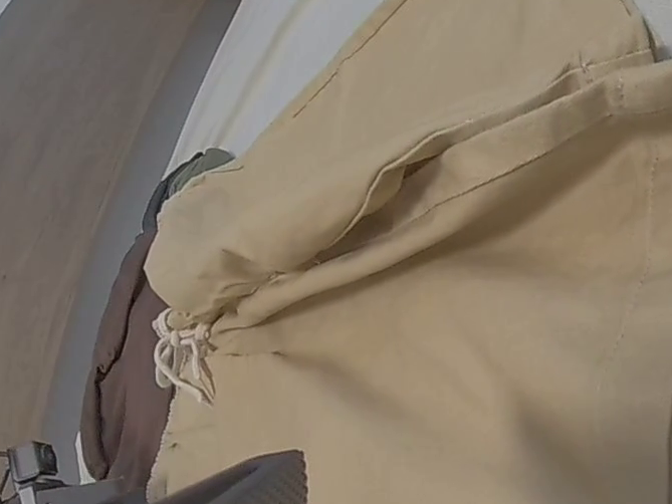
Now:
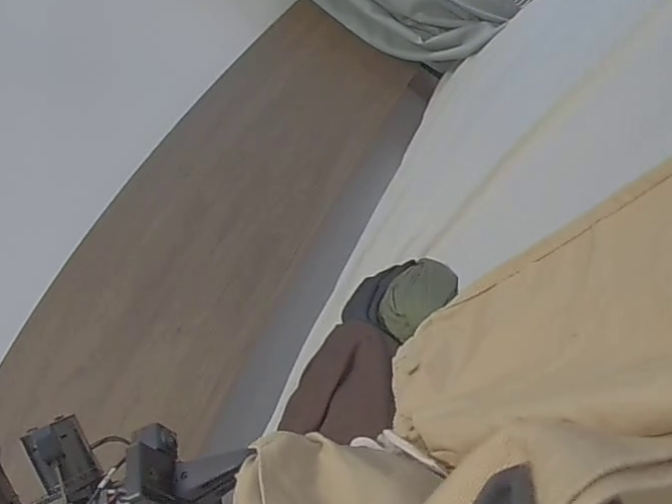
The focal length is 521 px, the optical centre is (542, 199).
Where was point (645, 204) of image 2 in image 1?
[381, 37]
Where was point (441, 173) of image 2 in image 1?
[241, 58]
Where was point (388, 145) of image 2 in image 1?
[204, 42]
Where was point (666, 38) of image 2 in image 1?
out of view
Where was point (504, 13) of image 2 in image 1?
out of view
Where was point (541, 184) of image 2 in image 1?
[309, 43]
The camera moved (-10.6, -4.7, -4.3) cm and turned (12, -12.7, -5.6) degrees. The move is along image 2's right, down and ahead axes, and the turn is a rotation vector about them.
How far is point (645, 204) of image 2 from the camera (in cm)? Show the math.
Match in image 1: (381, 37)
Lens distortion: too large to triangulate
Depth by eye ≈ 41.5 cm
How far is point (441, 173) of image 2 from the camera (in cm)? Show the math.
Match in image 1: (241, 58)
Lens distortion: too large to triangulate
Depth by eye ≈ 91.1 cm
